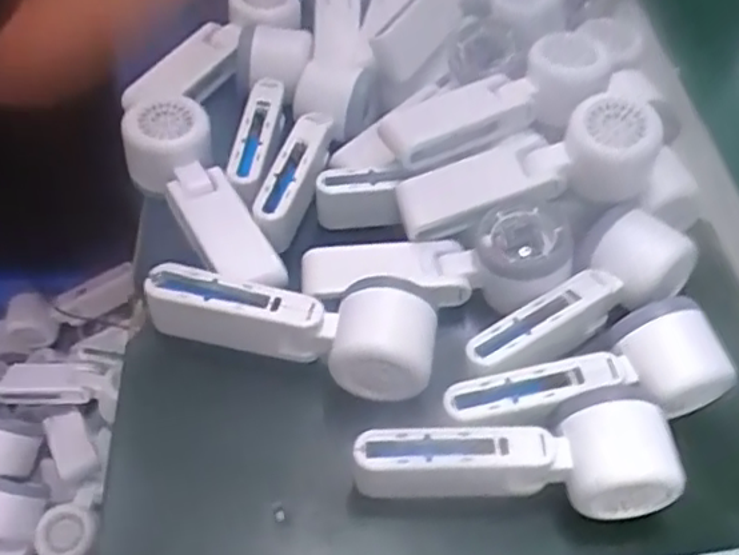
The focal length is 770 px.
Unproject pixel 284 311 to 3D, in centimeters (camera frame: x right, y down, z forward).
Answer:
(-4.6, 1.9, 42.3)

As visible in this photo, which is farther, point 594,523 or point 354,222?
point 354,222

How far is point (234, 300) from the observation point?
1.404 feet

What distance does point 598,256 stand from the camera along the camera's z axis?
1.531ft

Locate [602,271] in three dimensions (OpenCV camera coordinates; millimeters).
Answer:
(136, -3, 451)

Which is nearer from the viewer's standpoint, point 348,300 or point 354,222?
point 348,300

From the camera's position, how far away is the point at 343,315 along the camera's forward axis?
432mm

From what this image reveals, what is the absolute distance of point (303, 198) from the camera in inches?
19.11

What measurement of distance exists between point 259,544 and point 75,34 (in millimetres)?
317

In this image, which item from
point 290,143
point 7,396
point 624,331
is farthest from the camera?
point 7,396

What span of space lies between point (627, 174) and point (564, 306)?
9.5 cm

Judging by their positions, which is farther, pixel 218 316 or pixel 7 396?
pixel 7 396

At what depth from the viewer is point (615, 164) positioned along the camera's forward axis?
46.7 centimetres

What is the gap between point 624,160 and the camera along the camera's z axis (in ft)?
1.53

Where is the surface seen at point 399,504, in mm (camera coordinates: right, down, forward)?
(16, 120, 410)

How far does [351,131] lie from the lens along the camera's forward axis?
540mm

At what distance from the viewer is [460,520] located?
1.330ft

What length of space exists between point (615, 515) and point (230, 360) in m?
0.23

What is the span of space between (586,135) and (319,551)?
0.922 ft

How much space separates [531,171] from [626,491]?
19.1 centimetres

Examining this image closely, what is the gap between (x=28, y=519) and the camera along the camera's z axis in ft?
2.40

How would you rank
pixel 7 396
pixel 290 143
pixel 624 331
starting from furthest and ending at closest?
pixel 7 396
pixel 290 143
pixel 624 331

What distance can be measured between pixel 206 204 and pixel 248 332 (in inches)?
3.71
